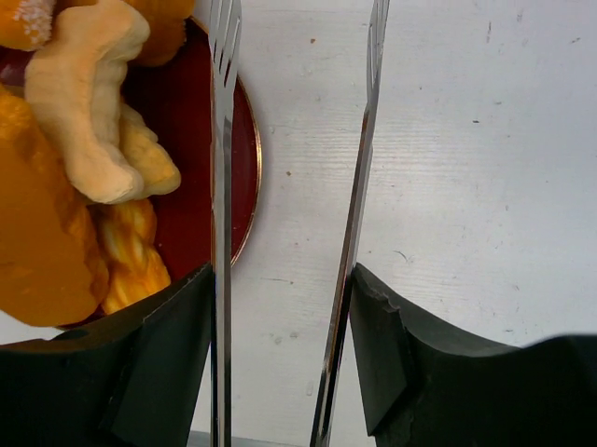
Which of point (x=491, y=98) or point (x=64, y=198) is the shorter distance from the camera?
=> Point (x=64, y=198).
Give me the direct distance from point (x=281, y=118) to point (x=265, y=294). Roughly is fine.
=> Approx. 15 centimeters.
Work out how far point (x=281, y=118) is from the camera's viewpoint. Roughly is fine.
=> Approx. 31 centimeters.
